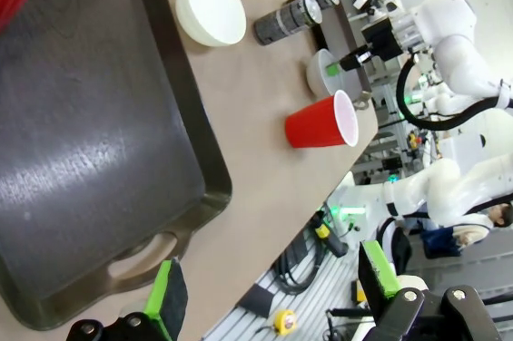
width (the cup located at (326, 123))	76 millimeters
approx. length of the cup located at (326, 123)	127 millimeters
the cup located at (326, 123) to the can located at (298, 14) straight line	183 millimeters
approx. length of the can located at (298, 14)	122 millimeters
